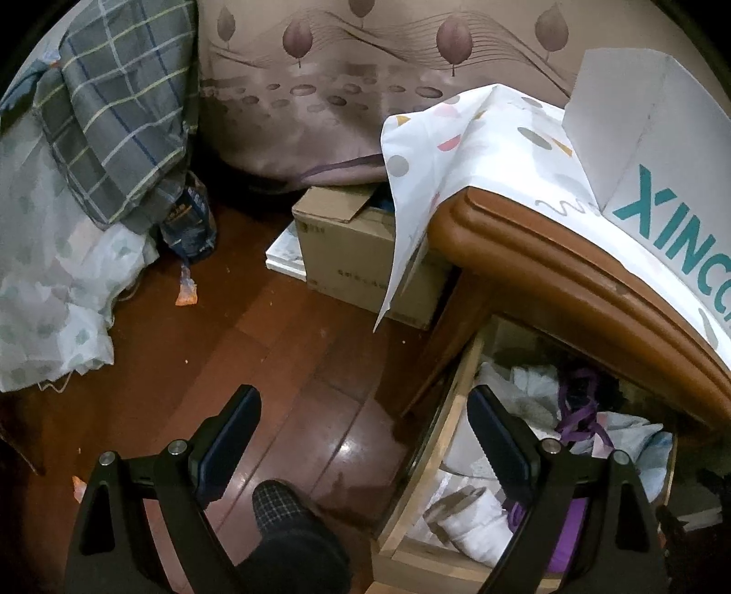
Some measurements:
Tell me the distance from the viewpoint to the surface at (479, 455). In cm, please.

It's 21.2 centimeters away.

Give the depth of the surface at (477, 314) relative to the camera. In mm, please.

The camera is 190 millimeters from the surface at (477, 314).

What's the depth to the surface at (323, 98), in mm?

I'd estimate 426 millimeters.

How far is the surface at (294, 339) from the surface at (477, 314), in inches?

Estimated: 18.8 inches.

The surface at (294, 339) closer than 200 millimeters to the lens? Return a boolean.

False

